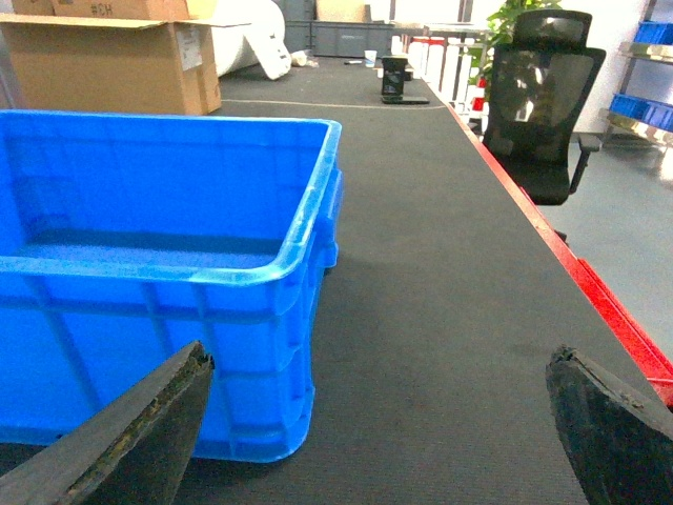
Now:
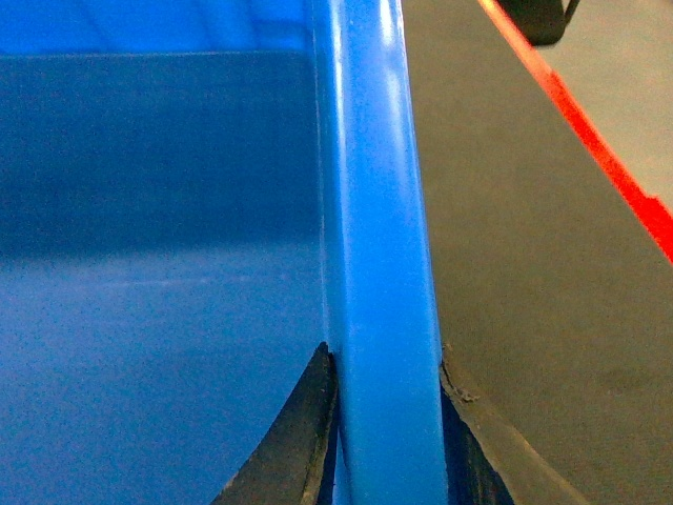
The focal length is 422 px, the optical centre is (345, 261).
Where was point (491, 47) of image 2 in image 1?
[476, 171]
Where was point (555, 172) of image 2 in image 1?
[507, 238]
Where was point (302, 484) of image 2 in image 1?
on the gripper
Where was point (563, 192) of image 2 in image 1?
[510, 249]
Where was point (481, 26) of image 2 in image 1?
[471, 159]
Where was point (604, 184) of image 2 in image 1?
[544, 248]
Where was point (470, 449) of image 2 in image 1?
on the gripper
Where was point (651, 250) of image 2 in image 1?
[571, 286]
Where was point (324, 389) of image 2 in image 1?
on the gripper
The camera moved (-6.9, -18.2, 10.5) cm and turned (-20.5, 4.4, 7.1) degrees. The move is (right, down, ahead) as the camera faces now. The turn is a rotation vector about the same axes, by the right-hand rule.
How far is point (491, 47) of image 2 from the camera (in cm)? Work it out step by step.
Same point in image 1: (476, 171)
Lens distortion: small
Without the rotation = (476, 171) rotated by (20.5, -4.4, -7.1) degrees = (435, -21)
Disparity in y = -21 − 47 = -68 px
Pixels from centre = -21 − 261 = -282 px
Depth = (focal length × move down − pixels from centre × move ahead) ÷ disparity = (422 × (-18.2) − (-282) × 10.5) ÷ (-68) = (-7680.4 − (-2961)) ÷ (-68) = -4719.4 ÷ (-68) = 69.4 cm
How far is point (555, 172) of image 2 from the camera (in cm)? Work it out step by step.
Same point in image 1: (507, 238)
Lens distortion: small
Without the rotation = (507, 238) rotated by (20.5, -4.4, -7.1) degrees = (470, 59)
Disparity in y = 59 − 172 = -113 px
Pixels from centre = 59 − 261 = -202 px
Depth = (focal length × move down − pixels from centre × move ahead) ÷ disparity = (422 × (-18.2) − (-202) × 10.5) ÷ (-113) = (-7680.4 − (-2121)) ÷ (-113) = -5559.4 ÷ (-113) = 49.2 cm
